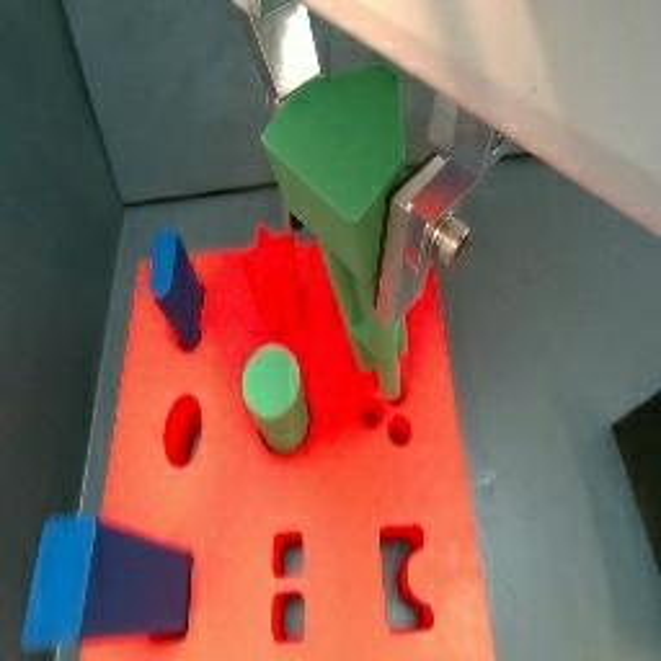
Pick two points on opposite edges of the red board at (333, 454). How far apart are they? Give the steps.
Actual size ≈ 22.9 cm
Opposite edges: (112, 454), (463, 454)
Size in pixels = 463 − 112 = 351 px
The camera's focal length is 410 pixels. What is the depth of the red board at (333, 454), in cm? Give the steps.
Distance from the camera = focal length × actual size / size in pixels = 410 × 22.9 / 351 = 26.7 cm
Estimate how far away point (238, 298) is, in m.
0.305
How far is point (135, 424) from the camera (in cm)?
27.5
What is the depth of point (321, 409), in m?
0.270
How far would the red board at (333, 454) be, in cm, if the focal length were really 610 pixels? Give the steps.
Distance from the camera = focal length × actual size / size in pixels = 610 × 22.9 / 351 = 39.8 cm
